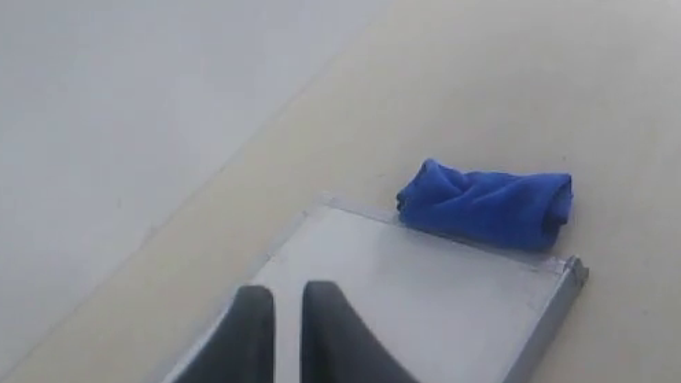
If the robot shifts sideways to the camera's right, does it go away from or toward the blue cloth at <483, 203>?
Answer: toward
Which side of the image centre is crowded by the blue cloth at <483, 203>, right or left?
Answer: right
